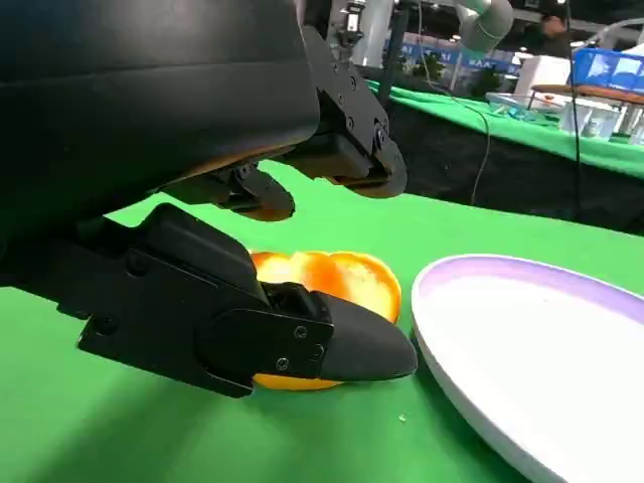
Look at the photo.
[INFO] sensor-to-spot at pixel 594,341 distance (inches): 9
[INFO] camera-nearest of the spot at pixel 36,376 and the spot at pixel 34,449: spot at pixel 34,449
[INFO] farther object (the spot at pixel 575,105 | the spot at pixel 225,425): spot at pixel 575,105
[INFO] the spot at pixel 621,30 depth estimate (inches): 184
